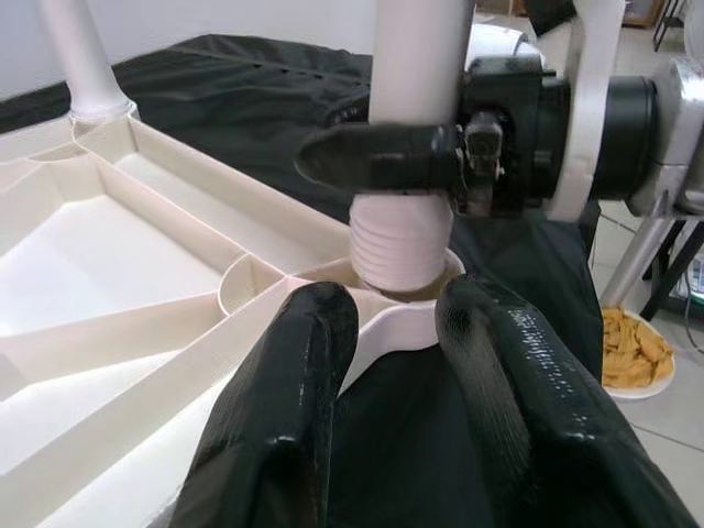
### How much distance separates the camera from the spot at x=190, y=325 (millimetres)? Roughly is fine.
214mm.

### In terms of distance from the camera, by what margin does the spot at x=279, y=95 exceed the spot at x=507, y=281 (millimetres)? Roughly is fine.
215mm.

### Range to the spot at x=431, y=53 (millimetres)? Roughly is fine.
155mm.

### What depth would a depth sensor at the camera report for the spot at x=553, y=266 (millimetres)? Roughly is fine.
284mm.

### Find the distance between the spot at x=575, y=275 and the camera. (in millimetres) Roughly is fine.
284mm.

